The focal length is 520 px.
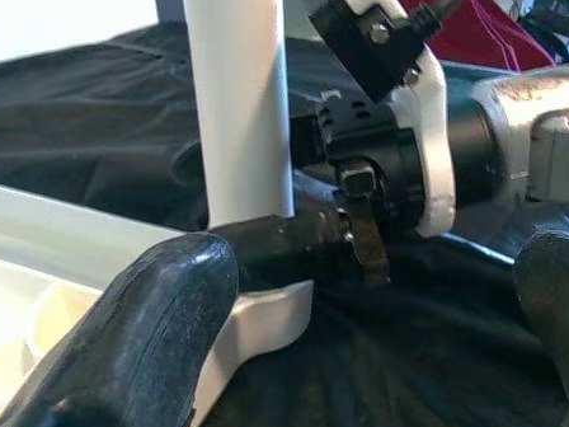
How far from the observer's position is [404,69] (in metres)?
0.175

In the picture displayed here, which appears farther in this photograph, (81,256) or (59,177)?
(59,177)

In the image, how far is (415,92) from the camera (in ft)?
0.597

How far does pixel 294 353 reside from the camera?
0.771ft

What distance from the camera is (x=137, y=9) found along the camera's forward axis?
0.777 metres

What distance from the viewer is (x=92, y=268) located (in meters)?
0.260

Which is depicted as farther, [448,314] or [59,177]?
[59,177]

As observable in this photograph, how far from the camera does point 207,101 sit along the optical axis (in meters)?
0.211

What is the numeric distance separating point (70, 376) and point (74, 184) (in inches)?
12.73

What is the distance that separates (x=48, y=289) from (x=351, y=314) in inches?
5.26

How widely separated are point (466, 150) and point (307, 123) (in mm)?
70

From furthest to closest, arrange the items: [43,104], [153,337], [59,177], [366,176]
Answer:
[43,104]
[59,177]
[366,176]
[153,337]

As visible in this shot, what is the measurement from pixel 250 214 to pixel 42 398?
0.563 ft

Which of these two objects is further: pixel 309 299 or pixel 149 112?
pixel 149 112

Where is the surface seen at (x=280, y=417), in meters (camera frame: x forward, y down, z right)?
(0.208, 0.081, -0.001)

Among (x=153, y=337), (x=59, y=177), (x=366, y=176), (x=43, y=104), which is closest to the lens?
(x=153, y=337)

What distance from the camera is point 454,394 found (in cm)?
20.7

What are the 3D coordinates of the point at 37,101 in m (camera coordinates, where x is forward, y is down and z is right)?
(0.489, -0.103, -0.224)

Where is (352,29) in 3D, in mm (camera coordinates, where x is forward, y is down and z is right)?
(170, -62, 23)

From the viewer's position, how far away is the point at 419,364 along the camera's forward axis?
0.728 feet

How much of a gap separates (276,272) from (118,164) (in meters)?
0.199

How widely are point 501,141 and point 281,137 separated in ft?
0.301

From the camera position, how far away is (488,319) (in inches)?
9.37
